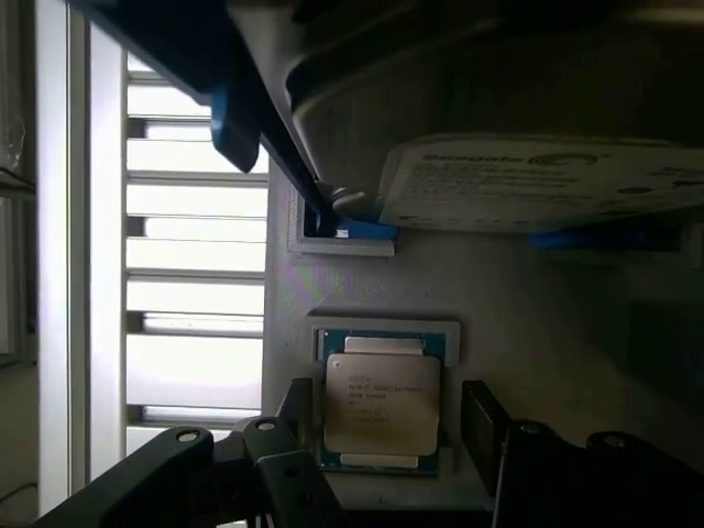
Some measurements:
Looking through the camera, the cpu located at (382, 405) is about 157 mm away.
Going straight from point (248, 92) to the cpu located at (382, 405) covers 135 mm.
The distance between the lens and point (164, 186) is 178 mm.
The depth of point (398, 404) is 157 mm.
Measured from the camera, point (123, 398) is 182 mm away.
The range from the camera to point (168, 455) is 87 mm.
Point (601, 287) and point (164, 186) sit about 180 mm from each other.
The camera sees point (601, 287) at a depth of 167 mm.
